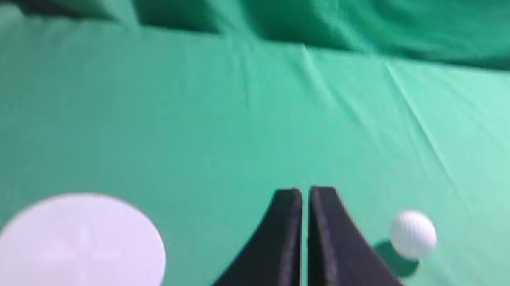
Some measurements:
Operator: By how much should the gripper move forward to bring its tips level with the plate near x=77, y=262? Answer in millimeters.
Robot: 200
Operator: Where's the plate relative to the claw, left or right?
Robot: left
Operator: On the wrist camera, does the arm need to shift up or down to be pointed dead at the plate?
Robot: down
